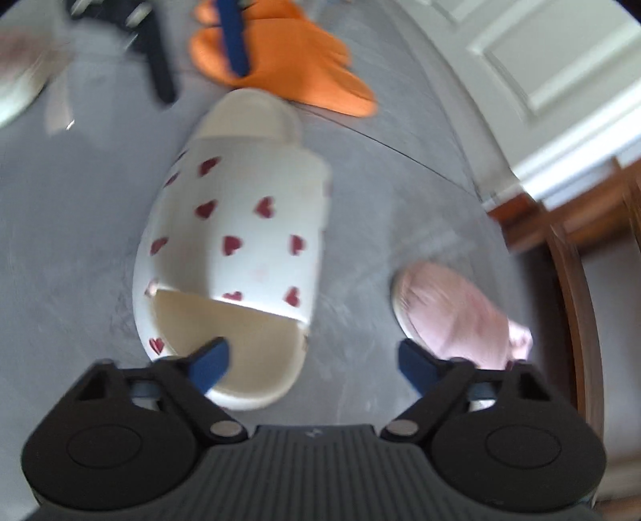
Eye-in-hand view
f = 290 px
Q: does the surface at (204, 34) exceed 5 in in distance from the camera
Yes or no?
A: yes
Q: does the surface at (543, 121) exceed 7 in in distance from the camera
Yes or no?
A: yes
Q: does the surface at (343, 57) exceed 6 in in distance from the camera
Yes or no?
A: yes
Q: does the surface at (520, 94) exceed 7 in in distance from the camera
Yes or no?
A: yes
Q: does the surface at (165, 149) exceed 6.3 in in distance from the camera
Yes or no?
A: yes
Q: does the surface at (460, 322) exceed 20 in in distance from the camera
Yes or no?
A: no
